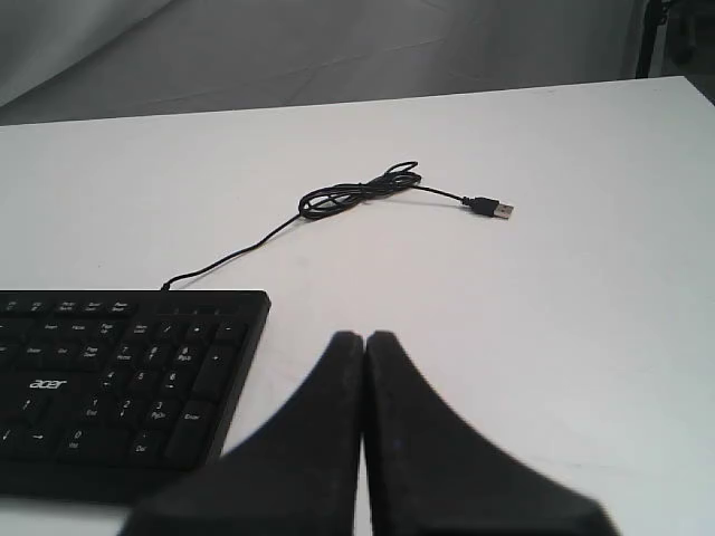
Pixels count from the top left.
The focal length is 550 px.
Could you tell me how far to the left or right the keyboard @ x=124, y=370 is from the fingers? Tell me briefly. To line the gripper up with the keyboard @ x=124, y=370, it needs to move 13.5 centimeters left.
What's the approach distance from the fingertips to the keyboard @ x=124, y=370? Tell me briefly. For the fingertips to be even with the keyboard @ x=124, y=370, the arm must advance 18.0 centimeters.
